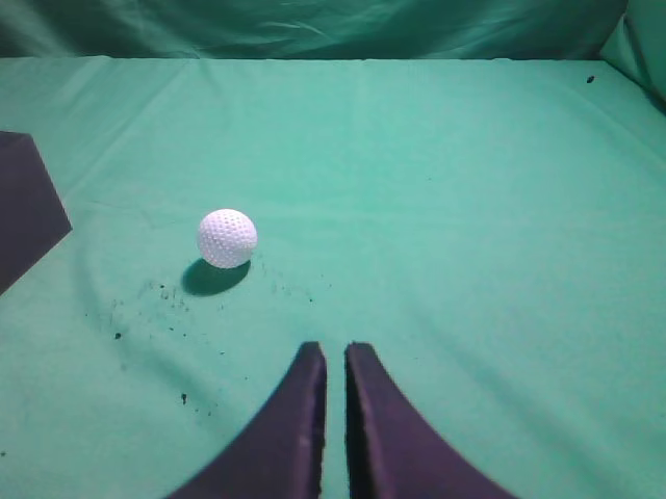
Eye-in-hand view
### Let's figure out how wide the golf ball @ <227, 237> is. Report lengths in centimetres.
around 3.8 cm

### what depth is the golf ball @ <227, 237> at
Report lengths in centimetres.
around 32.4 cm

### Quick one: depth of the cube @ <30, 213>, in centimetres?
around 35.1 cm

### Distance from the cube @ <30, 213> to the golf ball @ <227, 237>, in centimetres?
around 14.3 cm

